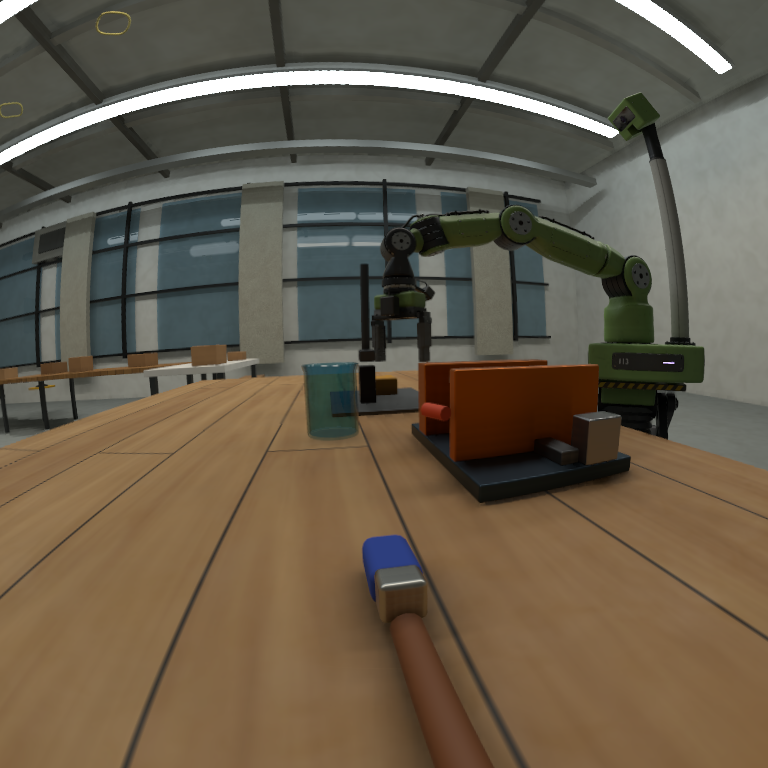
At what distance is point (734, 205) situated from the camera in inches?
133.18

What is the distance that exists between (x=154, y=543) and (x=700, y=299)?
7423 millimetres

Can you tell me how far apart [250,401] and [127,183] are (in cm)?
938.3

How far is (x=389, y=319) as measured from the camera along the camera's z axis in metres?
0.723

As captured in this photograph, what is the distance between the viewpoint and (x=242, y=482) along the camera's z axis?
0.302 meters

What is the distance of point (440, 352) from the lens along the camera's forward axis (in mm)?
7871

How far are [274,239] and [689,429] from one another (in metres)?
7.555

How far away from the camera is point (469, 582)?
6.28 inches

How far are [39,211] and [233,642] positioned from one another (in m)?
11.815

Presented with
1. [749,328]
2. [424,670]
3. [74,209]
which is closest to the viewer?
[424,670]

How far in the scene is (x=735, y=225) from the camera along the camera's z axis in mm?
3481

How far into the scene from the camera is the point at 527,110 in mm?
4998

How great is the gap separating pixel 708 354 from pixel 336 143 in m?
7.527

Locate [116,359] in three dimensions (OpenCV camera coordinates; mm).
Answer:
(-6124, -561, 6702)

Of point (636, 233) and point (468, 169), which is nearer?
point (636, 233)

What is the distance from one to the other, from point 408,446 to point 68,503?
360 mm

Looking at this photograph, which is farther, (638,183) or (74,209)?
(74,209)

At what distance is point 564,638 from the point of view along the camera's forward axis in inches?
4.31

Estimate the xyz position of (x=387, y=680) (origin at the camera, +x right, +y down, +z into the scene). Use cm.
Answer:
(0.1, 10.8, 10.0)

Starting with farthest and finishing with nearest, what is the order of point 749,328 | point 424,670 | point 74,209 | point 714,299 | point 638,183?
1. point 74,209
2. point 638,183
3. point 714,299
4. point 749,328
5. point 424,670

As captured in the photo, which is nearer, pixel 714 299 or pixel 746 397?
pixel 746 397

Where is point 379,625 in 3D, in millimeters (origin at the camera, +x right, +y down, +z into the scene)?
(-2, 104, 132)

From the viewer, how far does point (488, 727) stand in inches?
2.94
